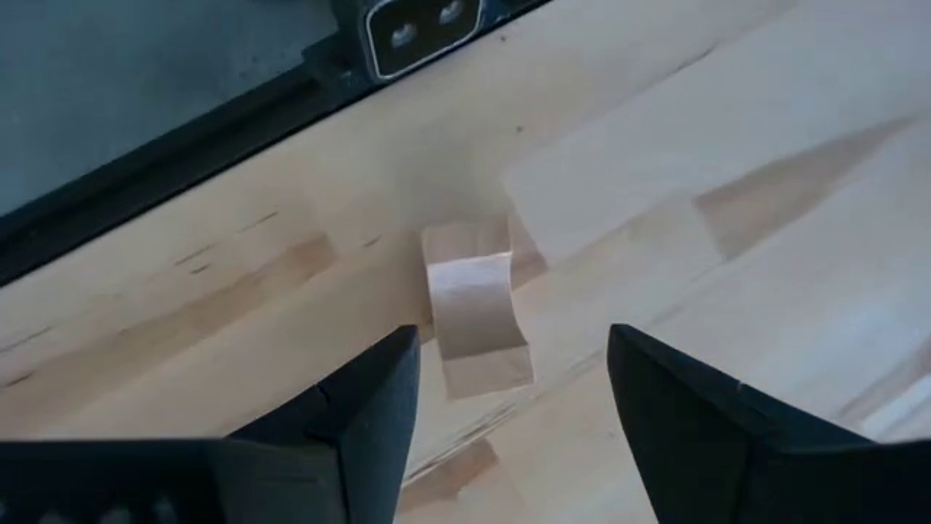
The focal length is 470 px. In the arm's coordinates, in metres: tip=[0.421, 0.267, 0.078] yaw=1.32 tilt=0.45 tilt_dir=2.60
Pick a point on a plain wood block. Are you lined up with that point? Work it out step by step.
Plain wood block: at (476, 303)
Spot straight below the gripper: (481, 327)
Error right in the image: about -0.001 m
Error up in the image: about 0.008 m
Image right, in the arm's axes = (cos(yaw), sin(yaw)) = (cos(1.32), sin(1.32)) = (0.248, 0.969)
Image up, in the arm's axes = (-sin(yaw), cos(yaw)) = (-0.969, 0.248)
Move = error right * image right + error up * image up = -0.001 * (0.248, 0.969) + 0.008 * (-0.969, 0.248) = (-0.008, 0.001) m
Target = tip + move = (0.421, 0.267) + (-0.008, 0.001) = (0.413, 0.268) m
Distance to move = sqrt((-0.008)^2 + 0.001^2) = 0.008 m
Lined up (within 0.02 m)? 0.008 < 0.02, so yes
